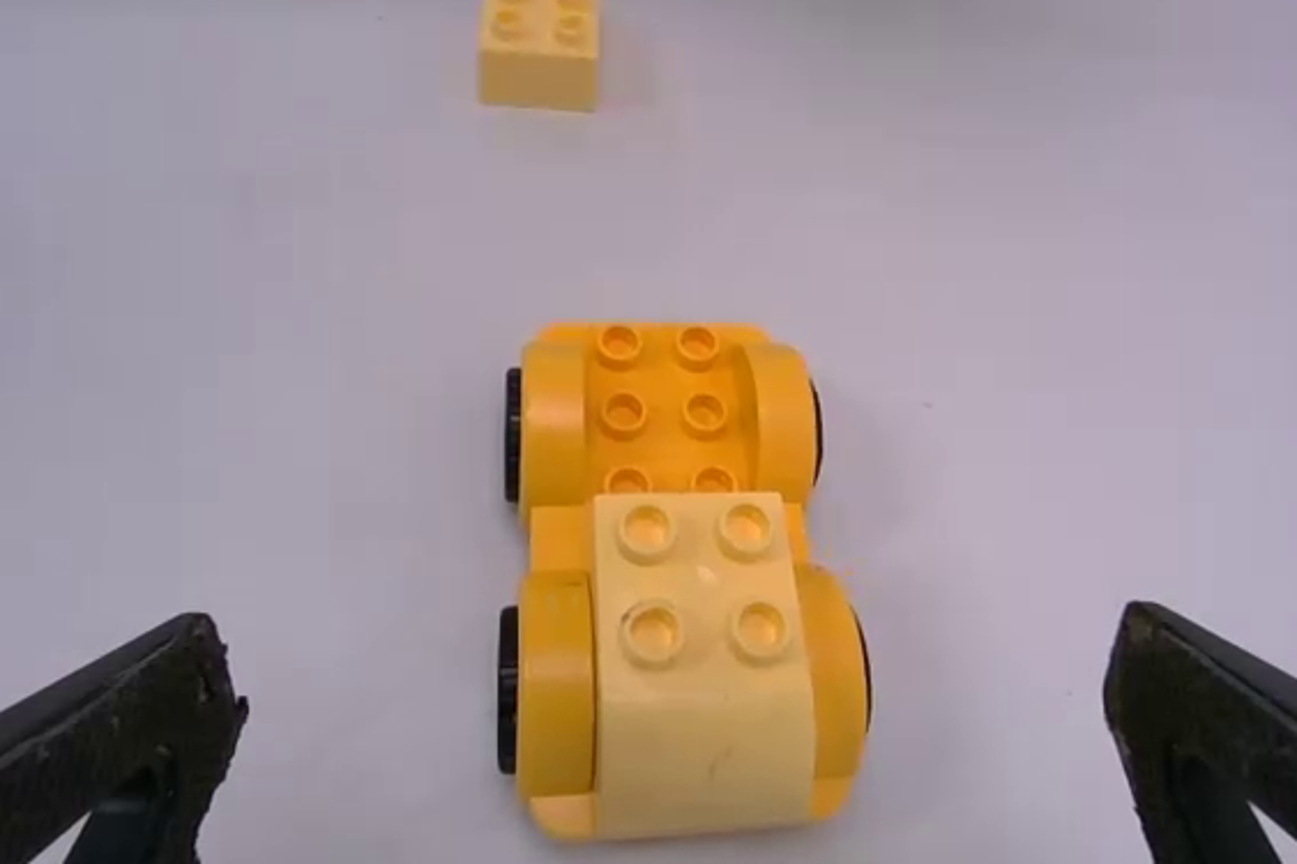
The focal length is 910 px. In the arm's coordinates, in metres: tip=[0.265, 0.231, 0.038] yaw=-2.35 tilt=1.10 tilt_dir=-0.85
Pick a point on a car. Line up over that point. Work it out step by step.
Car: at (664, 413)
Spot straight below the gripper: (627, 751)
Gap right in the image ≈ 0.007 m
Gap up in the image ≈ 0.065 m
Image right, in the arm's axes = (cos(yaw), sin(yaw)) = (cos(-2.35), sin(-2.35)) = (-0.703, -0.711)
Image up, in the arm's axes = (-sin(yaw), cos(yaw)) = (0.711, -0.703)
Move = gap right × image right + gap up × image up = 0.007 × (-0.703, -0.711) + 0.065 × (0.711, -0.703) = (0.041, -0.051) m
New position = tip + move = (0.265, 0.231) + (0.041, -0.051) = (0.306, 0.180) m
Length of the move = √(0.041² + (-0.051)²) = 0.065 m
Lined up to begin with (within 0.02 m)? 0.065 ≥ 0.02, so no
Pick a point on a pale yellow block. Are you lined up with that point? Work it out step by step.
Pale yellow block: at (703, 690)
Spot straight below the gripper: (627, 751)
Gap right in the image ≈ 0.011 m
Gap up in the image ≈ 0.008 m
Image right, in the arm's axes = (cos(yaw), sin(yaw)) = (cos(-2.35), sin(-2.35)) = (-0.703, -0.711)
Image up, in the arm's axes = (-sin(yaw), cos(yaw)) = (0.711, -0.703)
Move = gap right × image right + gap up × image up = 0.011 × (-0.703, -0.711) + 0.008 × (0.711, -0.703) = (-0.002, -0.013) m
New position = tip + move = (0.265, 0.231) + (-0.002, -0.013) = (0.263, 0.218) m
Length of the move = √((-0.002)² + (-0.013)²) = 0.013 m
Lined up (within 0.02 m)? 0.013 < 0.02, so yes
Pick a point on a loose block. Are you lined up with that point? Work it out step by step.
Loose block: at (537, 44)
Spot straight below the gripper: (627, 751)
Gap right in the image ≈ -0.028 m
Gap up in the image ≈ 0.176 m
Image right, in the arm's axes = (cos(yaw), sin(yaw)) = (cos(-2.35), sin(-2.35)) = (-0.703, -0.711)
Image up, in the arm's axes = (-sin(yaw), cos(yaw)) = (0.711, -0.703)
Move = gap right × image right + gap up × image up = -0.028 × (-0.703, -0.711) + 0.176 × (0.711, -0.703) = (0.145, -0.104) m
New position = tip + move = (0.265, 0.231) + (0.145, -0.104) = (0.410, 0.127) m
Length of the move = √(0.145² + (-0.104)²) = 0.178 m
Lined up (within 0.02 m)? 0.178 ≥ 0.02, so no
